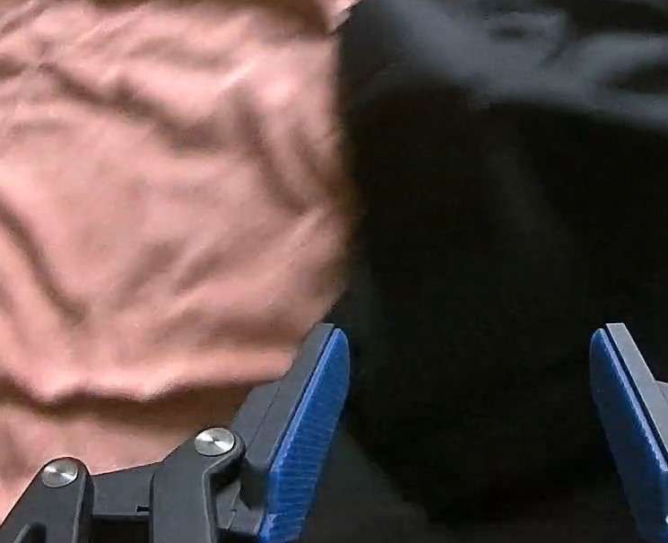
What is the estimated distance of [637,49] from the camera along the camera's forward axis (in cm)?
26.5

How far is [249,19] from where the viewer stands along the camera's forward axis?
31.0 cm

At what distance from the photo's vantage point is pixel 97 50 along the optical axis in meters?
0.304

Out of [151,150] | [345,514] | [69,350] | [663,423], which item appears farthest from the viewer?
[151,150]

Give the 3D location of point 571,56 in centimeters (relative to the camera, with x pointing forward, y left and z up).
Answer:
(25.4, -12.3, 11.2)

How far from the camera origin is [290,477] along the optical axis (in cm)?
9.2

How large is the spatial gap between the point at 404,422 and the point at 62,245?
178 millimetres

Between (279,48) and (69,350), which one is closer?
(69,350)

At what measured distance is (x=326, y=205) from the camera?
24.8 centimetres

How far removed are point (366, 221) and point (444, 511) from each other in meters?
0.124

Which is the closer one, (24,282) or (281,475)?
(281,475)

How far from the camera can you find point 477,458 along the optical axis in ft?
0.588

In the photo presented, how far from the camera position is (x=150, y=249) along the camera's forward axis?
244 mm

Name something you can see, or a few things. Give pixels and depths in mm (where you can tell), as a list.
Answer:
- rust-brown bed cover (56, 16): 319 mm
- black jacket (639, 125)

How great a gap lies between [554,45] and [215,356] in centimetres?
23.2

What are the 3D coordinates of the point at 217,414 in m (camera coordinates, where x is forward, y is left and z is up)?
(0.210, 0.047, -0.056)

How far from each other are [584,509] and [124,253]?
217mm

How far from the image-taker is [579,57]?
9.98 inches
